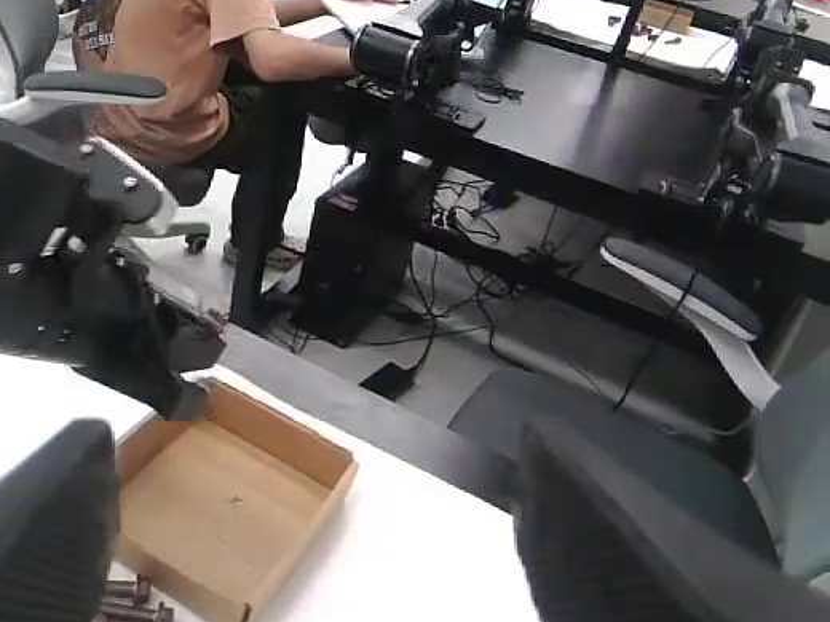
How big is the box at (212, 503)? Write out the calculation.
Real span ≈ 16.3 cm
Endpoints: (156, 587), (276, 409)
Span in the image = √((276 − 156)² + (587 − 409)²) = 215 px
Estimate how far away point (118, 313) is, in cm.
40.8
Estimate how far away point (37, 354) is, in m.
0.38
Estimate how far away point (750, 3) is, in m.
2.67
